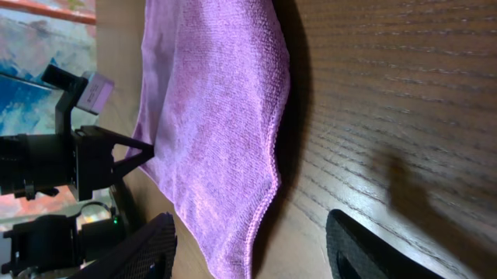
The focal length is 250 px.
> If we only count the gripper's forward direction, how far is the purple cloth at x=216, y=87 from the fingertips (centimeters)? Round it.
12 cm
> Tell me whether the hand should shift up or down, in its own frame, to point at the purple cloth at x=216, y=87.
up
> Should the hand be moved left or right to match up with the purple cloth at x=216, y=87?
left
